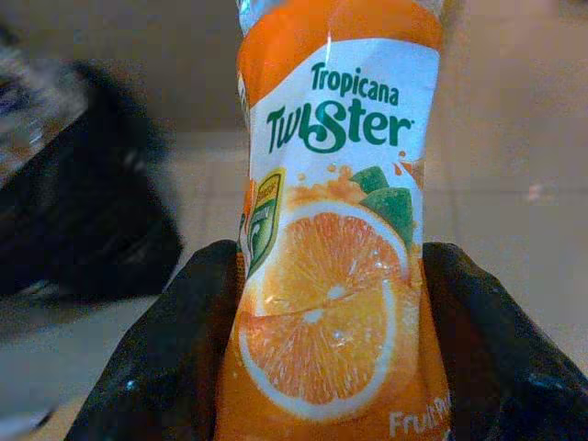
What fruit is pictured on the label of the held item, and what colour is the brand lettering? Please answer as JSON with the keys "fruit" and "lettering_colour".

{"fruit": "orange", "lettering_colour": "green"}

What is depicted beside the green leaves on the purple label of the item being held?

The label is not purple but orange and white, and it depicts a sliced orange beside the green leaves.

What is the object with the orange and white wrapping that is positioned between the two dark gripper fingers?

It is a bottle of Tropicana Twister fruit drink.

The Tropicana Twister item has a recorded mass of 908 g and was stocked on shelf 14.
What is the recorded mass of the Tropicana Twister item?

The recorded mass of the Tropicana Twister item is 908 g.

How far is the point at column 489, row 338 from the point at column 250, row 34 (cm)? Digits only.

8.6

